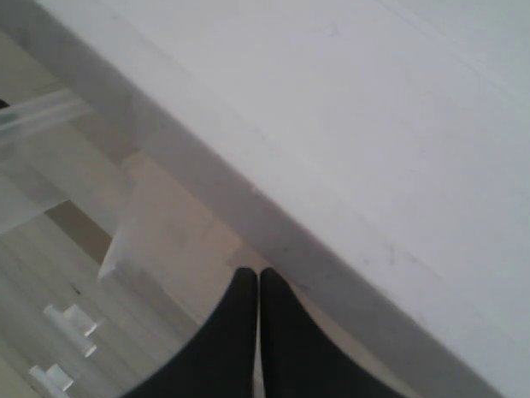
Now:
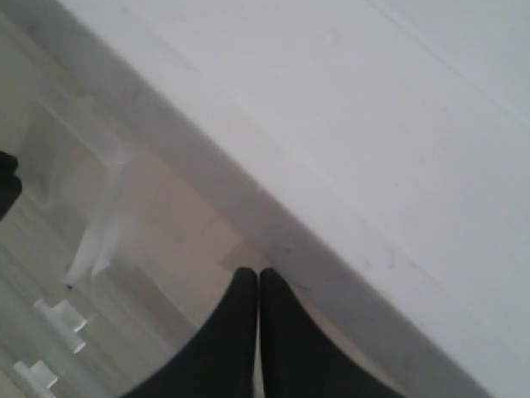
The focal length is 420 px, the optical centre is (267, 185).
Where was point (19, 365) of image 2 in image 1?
[35, 370]
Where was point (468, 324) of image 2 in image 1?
[470, 318]
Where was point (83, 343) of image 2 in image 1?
[94, 347]
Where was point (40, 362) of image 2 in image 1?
[55, 366]
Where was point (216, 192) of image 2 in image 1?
[212, 195]
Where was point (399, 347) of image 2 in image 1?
[401, 344]
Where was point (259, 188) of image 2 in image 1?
[254, 190]
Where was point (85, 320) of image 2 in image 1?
[95, 324]
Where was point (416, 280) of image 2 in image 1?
[417, 275]
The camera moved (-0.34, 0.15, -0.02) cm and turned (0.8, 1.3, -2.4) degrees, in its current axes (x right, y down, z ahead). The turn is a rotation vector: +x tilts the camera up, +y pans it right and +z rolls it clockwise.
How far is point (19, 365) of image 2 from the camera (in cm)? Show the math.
Same point in image 1: (35, 370)
Lens distortion: small
Without the rotation = (35, 370) rotated by (-0.8, -1.3, 2.4) degrees = (13, 369)
Parallax in x = 13 − 19 = -6 px, too small to triangulate
Depth by eye ≈ 22.4 cm
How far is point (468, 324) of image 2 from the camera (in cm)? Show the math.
Same point in image 1: (470, 318)
Lens distortion: small
Without the rotation = (470, 318) rotated by (-0.8, -1.3, 2.4) degrees = (453, 331)
Parallax in x = 453 − 468 = -15 px
Pixels from centre = 453 − 267 = 186 px
Depth = (focal length × move right − pixels from centre × move ahead) ÷ parallax = (420 × (-0.34) − 186 × (-0.02)) ÷ (-15) = (-142.8 − (-3.72)) ÷ (-15) = -139.08 ÷ (-15) = 9.3 cm
